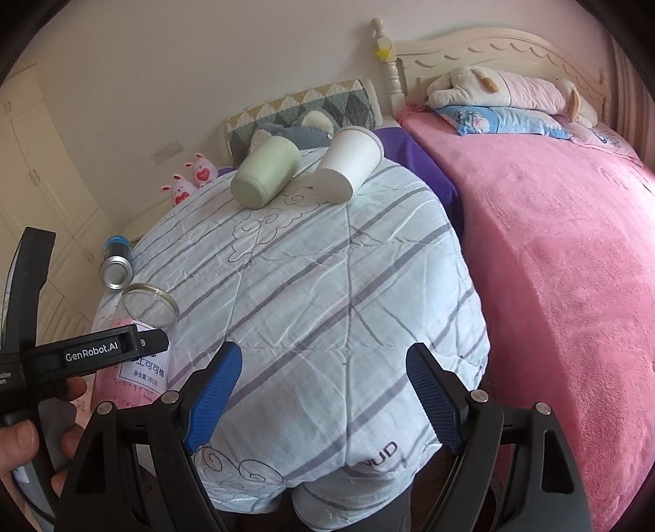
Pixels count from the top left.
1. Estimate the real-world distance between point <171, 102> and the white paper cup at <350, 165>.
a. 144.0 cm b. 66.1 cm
a.
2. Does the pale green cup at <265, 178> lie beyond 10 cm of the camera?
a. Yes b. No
a.
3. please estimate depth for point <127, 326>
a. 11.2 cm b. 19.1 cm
a.
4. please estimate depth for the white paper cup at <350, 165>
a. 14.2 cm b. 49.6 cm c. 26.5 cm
c.
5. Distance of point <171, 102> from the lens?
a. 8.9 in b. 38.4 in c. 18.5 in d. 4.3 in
b.
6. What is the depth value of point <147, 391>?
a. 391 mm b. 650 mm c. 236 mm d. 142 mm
d.
